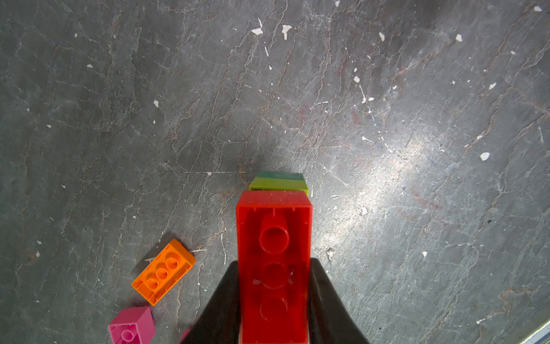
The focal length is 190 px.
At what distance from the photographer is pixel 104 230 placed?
0.668ft

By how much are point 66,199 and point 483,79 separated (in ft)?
1.334

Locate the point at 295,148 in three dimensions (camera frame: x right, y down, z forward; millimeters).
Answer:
(19, -15, 177)

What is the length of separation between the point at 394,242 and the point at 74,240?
33.4 centimetres

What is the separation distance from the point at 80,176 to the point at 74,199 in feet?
0.083

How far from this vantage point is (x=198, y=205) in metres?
0.192

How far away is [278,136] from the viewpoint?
177mm

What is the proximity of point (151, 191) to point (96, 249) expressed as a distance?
0.093 meters

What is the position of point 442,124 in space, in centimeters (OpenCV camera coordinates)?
(14.6, -3.2, 16.6)

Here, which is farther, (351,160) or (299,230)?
(351,160)

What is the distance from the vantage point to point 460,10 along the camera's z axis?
6.01 inches

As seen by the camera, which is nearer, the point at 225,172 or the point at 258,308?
the point at 258,308

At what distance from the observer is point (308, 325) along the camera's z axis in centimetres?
7.8

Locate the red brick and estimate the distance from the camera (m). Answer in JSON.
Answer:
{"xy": [274, 238], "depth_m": 0.077}

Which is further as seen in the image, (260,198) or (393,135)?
(393,135)

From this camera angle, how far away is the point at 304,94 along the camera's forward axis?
0.556 ft

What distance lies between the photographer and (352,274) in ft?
0.634

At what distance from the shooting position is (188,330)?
0.219 metres
